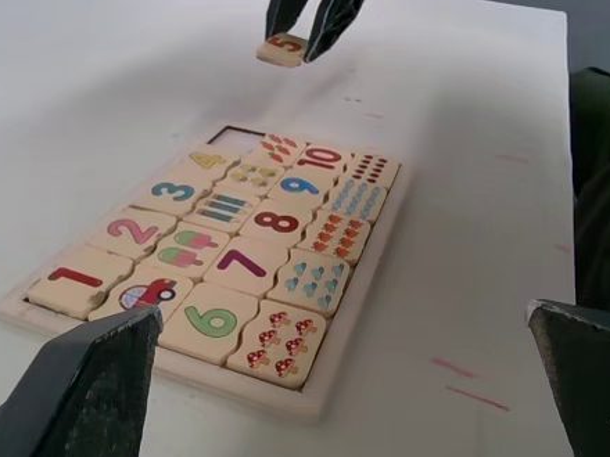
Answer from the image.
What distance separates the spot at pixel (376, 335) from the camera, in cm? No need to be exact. About 21 centimetres.
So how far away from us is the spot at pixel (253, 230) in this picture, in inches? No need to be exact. About 10 inches.
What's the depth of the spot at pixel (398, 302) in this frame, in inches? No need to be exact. About 9 inches.
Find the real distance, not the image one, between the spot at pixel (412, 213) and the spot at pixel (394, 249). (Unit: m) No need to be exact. About 0.04 metres.
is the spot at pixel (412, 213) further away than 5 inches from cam Yes.
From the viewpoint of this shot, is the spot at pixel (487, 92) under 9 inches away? No.
